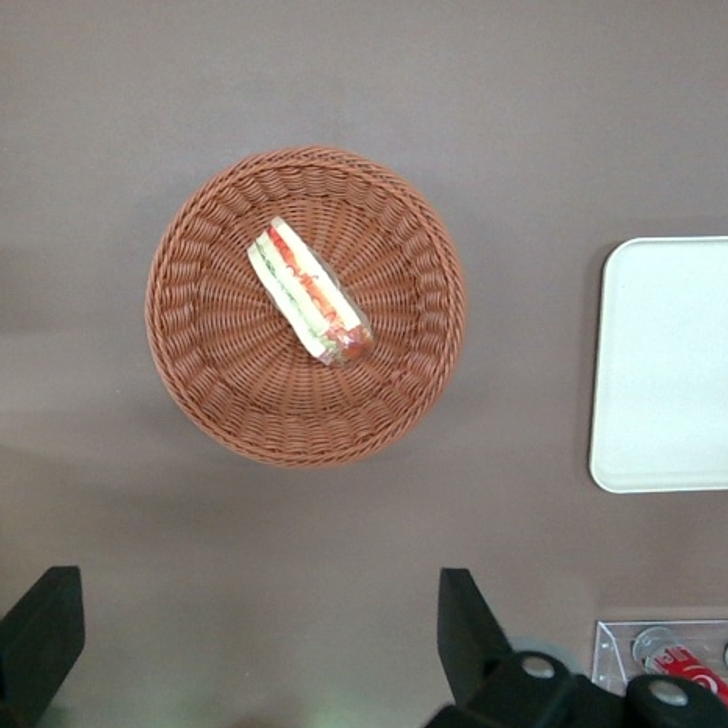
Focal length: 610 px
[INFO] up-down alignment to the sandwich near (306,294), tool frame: 6.8cm up.
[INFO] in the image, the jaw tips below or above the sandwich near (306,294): Below.
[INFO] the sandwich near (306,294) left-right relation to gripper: Right.
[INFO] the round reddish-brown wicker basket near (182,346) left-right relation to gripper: Left.
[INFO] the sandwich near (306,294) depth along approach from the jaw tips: 36.0cm.
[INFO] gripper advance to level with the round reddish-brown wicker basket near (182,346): 42.9cm.
